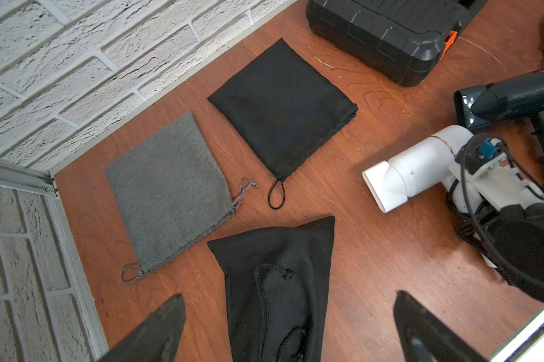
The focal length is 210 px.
If the flat grey pouch at (170, 190) is to end up where the white hair dryer at (416, 167) is now, must it go right or left in the camera view?
Answer: right
If you walked around to the far side and faced the camera, would the flat grey pouch at (170, 190) be on your right or left relative to the white hair dryer at (416, 167)?
Answer: right
